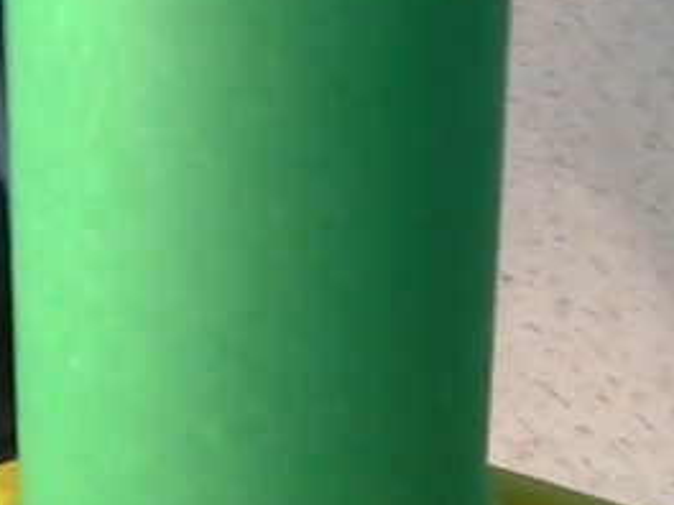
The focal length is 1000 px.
sensor-to-pixel <379, 39> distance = 2.1 inches
sensor-to-pixel <665, 284> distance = 16.5 inches
sensor-to-pixel <381, 314> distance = 2.3 inches
sensor-to-pixel <223, 452> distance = 2.3 inches
sensor-to-pixel <494, 62> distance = 2.4 inches
sensor-to-pixel <565, 439> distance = 16.0 inches
pixel <616, 269> depth (from camera) = 16.9 inches
